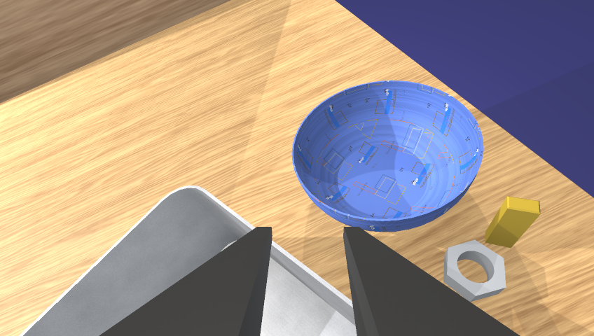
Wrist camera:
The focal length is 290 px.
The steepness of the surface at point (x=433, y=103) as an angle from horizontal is 81°.
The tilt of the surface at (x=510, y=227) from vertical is 0°.
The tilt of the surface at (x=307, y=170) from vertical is 26°.
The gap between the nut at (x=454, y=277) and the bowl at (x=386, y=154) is 2.1 cm.
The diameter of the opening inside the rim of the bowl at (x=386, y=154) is 13.5 cm.
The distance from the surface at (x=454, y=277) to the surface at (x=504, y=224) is 4.6 cm.
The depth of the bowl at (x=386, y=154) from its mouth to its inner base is 5.2 cm.
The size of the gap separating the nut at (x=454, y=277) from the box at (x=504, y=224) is 1.0 cm.
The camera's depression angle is 50°.
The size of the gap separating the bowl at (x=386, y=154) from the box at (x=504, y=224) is 2.0 cm.
